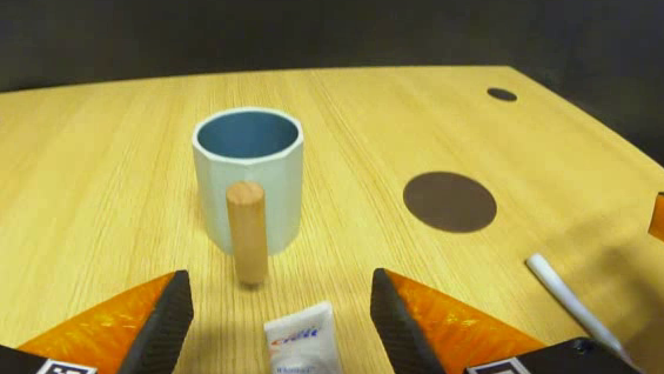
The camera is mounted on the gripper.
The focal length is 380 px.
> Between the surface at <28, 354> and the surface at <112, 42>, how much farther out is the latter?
~370 mm.
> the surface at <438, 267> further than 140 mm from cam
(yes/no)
Yes.
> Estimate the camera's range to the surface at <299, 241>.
~270 mm.
